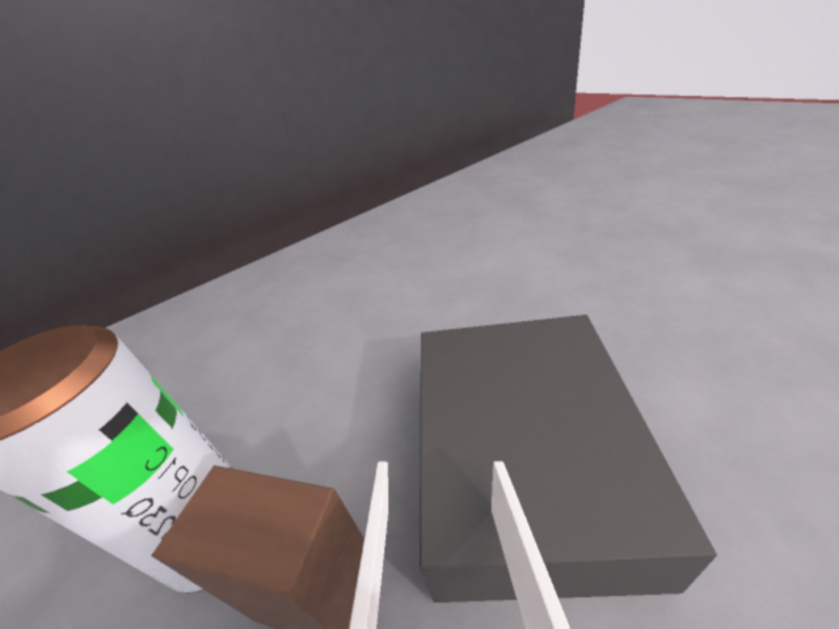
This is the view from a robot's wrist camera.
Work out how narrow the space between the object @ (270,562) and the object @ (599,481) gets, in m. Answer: 0.025
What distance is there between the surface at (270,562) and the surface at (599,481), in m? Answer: 0.127
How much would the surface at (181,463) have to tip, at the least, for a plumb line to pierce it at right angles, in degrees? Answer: 90
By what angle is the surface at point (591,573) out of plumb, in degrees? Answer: 0
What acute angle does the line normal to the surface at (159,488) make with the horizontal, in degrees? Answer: 0
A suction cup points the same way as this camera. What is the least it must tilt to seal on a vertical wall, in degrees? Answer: 38
